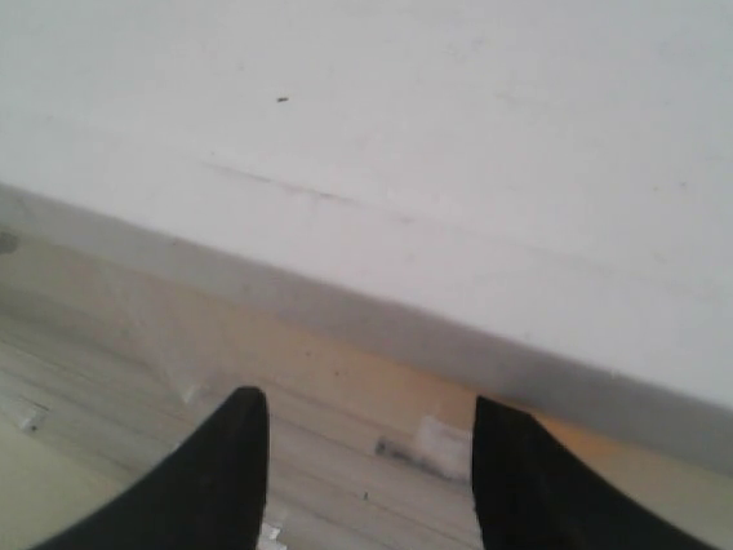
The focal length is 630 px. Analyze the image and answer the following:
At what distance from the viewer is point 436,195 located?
12.2cm

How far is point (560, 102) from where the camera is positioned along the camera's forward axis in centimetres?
13.7

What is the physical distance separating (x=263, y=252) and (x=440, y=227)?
0.107ft

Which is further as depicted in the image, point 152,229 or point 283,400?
point 283,400

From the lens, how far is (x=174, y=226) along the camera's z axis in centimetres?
12.4

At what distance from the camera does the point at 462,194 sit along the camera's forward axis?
4.77 inches

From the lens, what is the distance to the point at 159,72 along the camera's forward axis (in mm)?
166

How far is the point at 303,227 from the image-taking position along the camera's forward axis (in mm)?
120

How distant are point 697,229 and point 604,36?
2.62 inches

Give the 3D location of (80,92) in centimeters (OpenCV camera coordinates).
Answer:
(-7.2, -4.6, 16.3)

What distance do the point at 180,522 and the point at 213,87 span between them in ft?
0.375

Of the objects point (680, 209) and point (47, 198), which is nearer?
point (680, 209)

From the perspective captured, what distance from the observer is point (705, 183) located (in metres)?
0.114

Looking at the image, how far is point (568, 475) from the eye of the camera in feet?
0.279

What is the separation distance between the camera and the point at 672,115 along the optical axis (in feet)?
0.422

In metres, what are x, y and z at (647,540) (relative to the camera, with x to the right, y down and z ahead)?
(0.031, 0.029, 0.070)

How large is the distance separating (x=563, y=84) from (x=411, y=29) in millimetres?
47

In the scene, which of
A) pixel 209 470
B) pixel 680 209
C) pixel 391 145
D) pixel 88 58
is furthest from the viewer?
pixel 88 58

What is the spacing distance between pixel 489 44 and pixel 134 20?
0.105 metres

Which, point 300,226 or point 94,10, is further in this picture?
point 94,10

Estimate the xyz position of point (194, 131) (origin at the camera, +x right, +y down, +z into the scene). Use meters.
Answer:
(-0.039, -0.033, 0.146)

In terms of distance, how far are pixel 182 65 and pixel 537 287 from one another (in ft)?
0.376

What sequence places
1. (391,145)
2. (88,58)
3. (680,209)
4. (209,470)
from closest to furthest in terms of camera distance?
(209,470)
(680,209)
(391,145)
(88,58)
